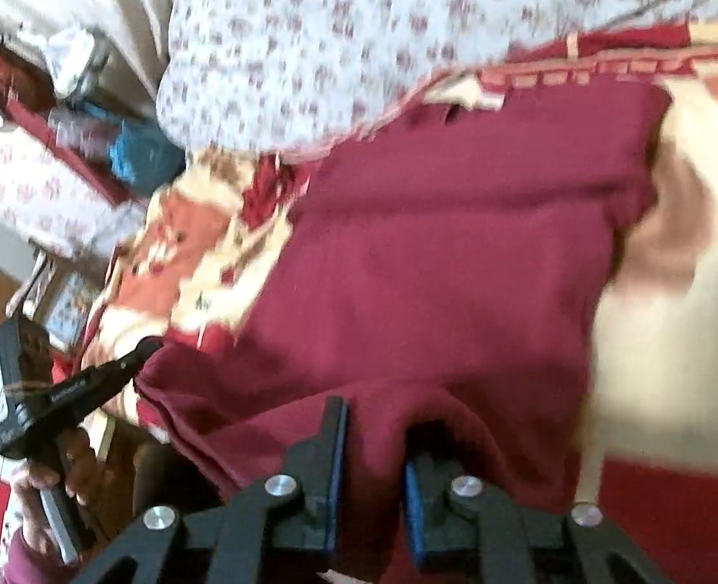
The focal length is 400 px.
What's the camera depth reading for the surface at (x=523, y=248)? Reply in plain English.
Answer:
The distance between the lens and the surface at (x=523, y=248) is 21.6 centimetres.
What's the camera depth reading for the surface at (x=28, y=281)? Reply in plain English.
Answer:
The distance between the lens and the surface at (x=28, y=281) is 123.2 centimetres.
What's the camera depth reading for the surface at (x=650, y=497)? Reply in plain English.
Answer:
The distance between the lens and the surface at (x=650, y=497) is 11.8 centimetres.
What's the camera depth reading for the surface at (x=580, y=22)? Reply in plain English.
Answer:
The distance between the lens and the surface at (x=580, y=22) is 30.9 centimetres.
What's the camera depth reading for the surface at (x=412, y=169)? Reply in plain English.
Answer:
The distance between the lens and the surface at (x=412, y=169) is 34.3 centimetres.
What's the camera depth reading for the surface at (x=454, y=157)? Reply in plain English.
Answer:
The distance between the lens and the surface at (x=454, y=157) is 31.1 centimetres.
